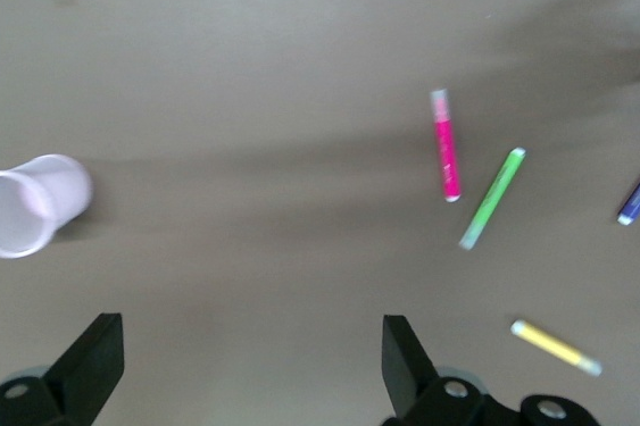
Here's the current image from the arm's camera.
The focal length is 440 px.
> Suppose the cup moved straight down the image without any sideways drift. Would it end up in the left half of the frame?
yes
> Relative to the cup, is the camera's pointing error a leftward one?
no
